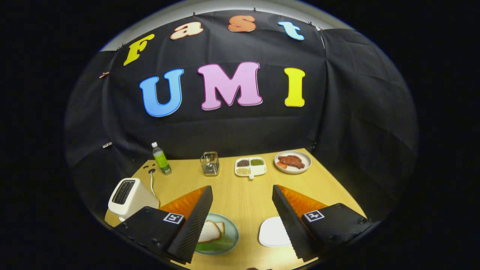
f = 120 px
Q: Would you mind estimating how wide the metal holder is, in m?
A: approx. 0.092 m
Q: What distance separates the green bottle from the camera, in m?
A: approx. 0.555 m
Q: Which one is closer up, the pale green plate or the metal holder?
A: the pale green plate
